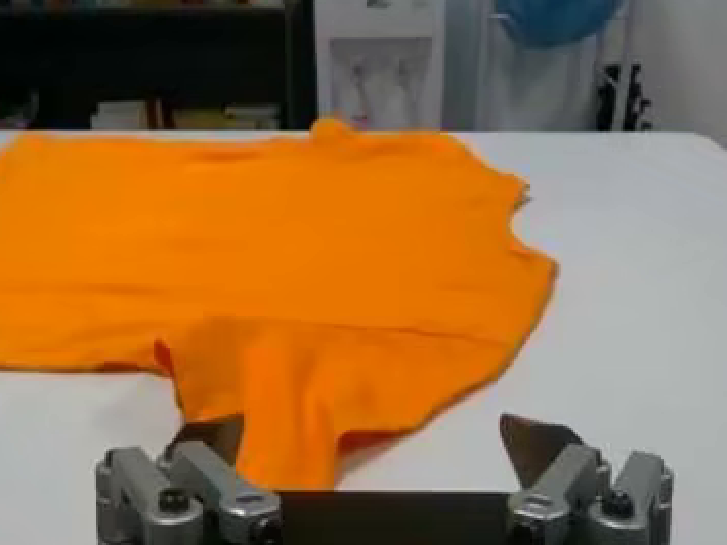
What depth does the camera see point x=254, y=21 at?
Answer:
approx. 189.3 cm
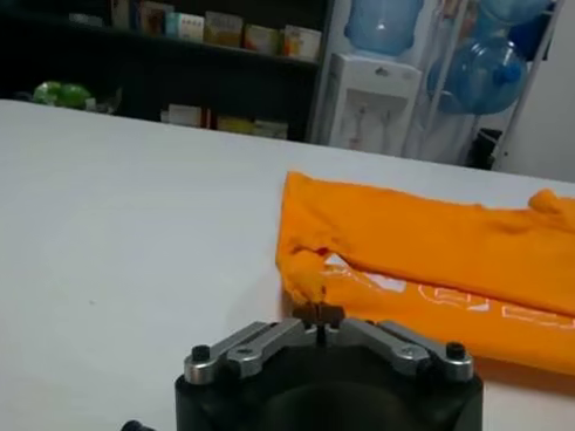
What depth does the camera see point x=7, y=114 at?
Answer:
approx. 53.9 cm
